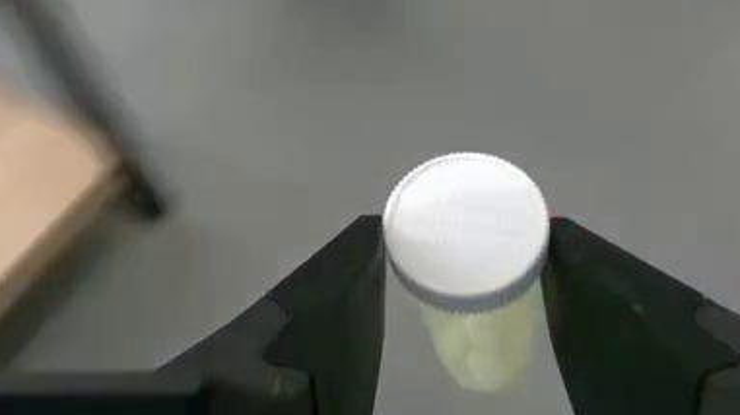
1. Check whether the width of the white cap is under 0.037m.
Yes
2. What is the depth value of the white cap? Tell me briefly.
The scene depth at the white cap is 0.096m.
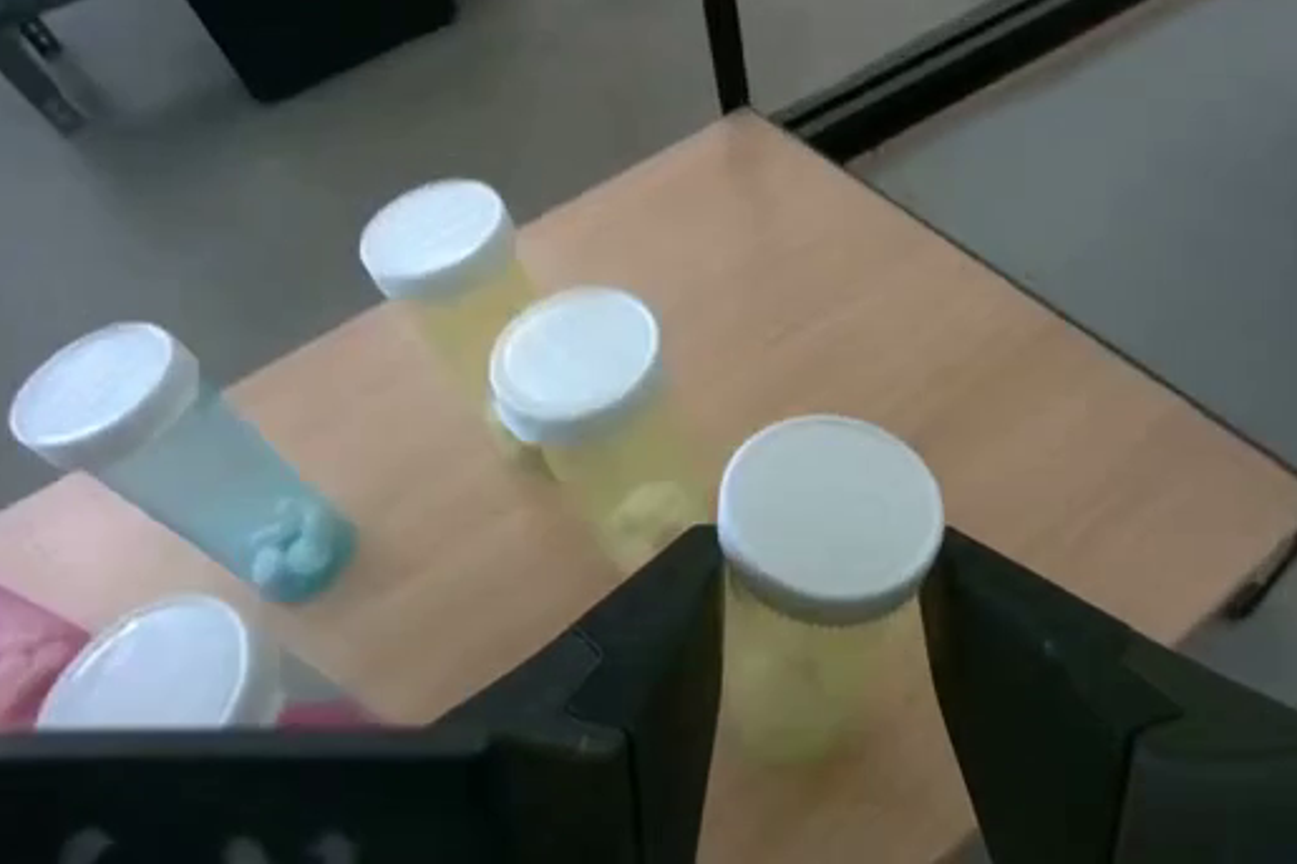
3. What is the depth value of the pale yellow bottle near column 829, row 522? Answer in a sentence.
The scene depth at the pale yellow bottle near column 829, row 522 is 0.092m.
